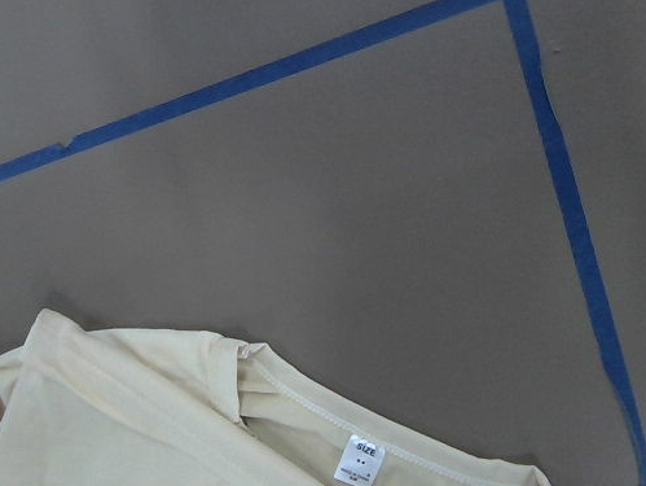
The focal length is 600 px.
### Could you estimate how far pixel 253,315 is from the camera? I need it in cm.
The depth of pixel 253,315 is 33.9 cm.

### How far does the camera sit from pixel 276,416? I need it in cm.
The camera sees pixel 276,416 at a depth of 34.0 cm.

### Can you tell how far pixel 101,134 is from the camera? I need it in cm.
The distance from the camera to pixel 101,134 is 34.5 cm.

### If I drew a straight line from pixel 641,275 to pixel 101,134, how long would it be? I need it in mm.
The real-world distance between pixel 641,275 and pixel 101,134 is approximately 297 mm.

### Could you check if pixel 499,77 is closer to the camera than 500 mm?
Yes.

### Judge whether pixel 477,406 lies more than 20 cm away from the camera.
Yes.

